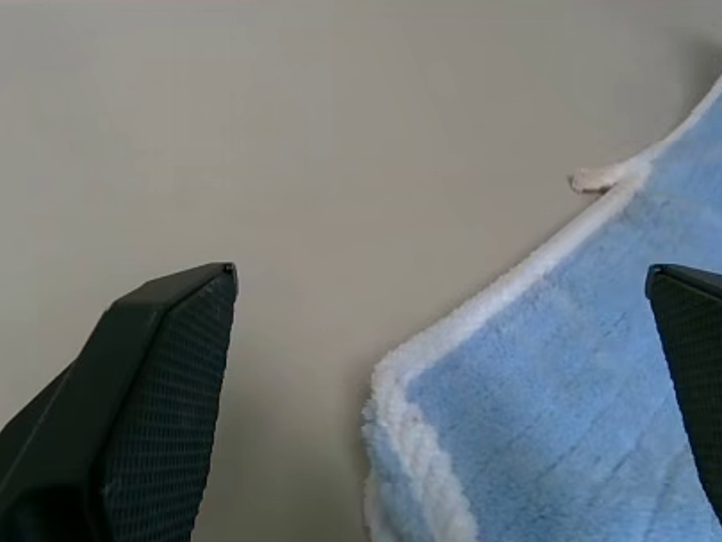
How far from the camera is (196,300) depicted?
8.6 cm

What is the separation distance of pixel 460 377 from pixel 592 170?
13.5 cm

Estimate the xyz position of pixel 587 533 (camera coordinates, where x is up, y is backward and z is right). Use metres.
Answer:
(-0.053, -0.145, 0.046)

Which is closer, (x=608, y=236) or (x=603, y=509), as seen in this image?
(x=603, y=509)

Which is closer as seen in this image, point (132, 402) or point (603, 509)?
point (132, 402)

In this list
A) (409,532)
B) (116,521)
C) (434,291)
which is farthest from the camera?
(434,291)

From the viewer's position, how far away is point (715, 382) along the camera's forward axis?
0.281 feet

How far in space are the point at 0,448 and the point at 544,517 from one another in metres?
0.11

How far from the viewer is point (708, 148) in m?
0.29

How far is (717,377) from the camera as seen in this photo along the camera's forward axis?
0.09 meters

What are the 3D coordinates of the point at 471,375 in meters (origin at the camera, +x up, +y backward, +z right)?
(-0.025, -0.173, 0.027)

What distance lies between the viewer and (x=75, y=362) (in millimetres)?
70

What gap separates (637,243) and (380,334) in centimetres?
10.1

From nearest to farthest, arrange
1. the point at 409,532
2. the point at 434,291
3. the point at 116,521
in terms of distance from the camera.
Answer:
the point at 116,521
the point at 409,532
the point at 434,291

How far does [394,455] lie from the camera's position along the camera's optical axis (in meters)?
0.15

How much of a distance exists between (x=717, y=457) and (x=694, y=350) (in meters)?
0.01

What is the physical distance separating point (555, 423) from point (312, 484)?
0.06m

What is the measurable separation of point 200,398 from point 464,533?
0.08 metres

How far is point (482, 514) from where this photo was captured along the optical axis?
0.14 meters

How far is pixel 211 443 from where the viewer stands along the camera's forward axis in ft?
0.30

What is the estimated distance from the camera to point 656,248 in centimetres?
23.3

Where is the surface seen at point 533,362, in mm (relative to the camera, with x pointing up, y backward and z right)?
(-23, -180, 44)
